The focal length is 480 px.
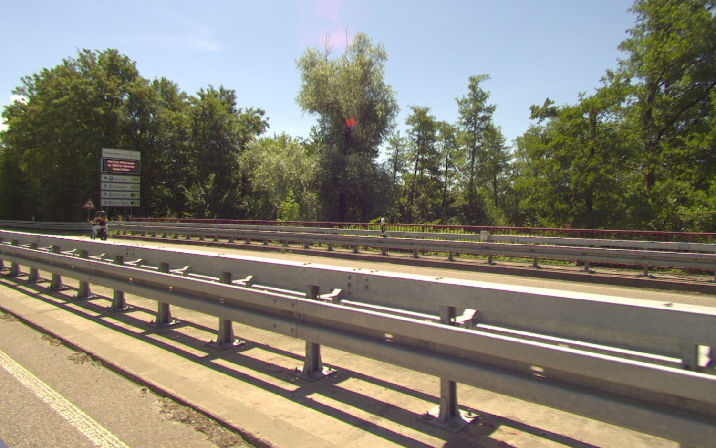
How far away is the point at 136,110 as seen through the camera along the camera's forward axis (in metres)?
39.9

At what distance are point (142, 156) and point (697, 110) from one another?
39.3 m

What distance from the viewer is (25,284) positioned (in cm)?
921

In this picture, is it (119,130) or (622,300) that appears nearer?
(622,300)

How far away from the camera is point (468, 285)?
37.0 feet

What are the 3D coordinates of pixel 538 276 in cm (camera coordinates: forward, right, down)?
(1233, 468, 131)

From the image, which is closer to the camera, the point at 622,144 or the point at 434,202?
the point at 622,144

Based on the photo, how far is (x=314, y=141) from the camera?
43.6m

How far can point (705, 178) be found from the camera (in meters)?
22.2

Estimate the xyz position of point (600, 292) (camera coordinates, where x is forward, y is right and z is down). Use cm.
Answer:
(1033, 527, 143)

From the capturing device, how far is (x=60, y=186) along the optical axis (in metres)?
42.7

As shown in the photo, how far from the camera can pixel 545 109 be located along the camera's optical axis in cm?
2626

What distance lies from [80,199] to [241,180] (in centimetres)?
1332

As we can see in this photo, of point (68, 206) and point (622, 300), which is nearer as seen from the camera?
point (622, 300)

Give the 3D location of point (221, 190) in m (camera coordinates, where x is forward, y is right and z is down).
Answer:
(36.08, -10.34, -2.44)

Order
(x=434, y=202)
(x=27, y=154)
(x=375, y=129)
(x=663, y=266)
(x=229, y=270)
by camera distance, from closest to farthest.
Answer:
(x=663, y=266) → (x=229, y=270) → (x=375, y=129) → (x=434, y=202) → (x=27, y=154)

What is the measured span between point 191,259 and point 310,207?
15084mm

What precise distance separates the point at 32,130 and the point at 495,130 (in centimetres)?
4179

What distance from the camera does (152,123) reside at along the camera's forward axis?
131ft

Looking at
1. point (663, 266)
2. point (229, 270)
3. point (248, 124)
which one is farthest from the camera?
point (248, 124)

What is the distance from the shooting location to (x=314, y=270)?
14.0 m

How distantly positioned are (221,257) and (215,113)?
2231 centimetres

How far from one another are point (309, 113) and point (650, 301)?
101 feet
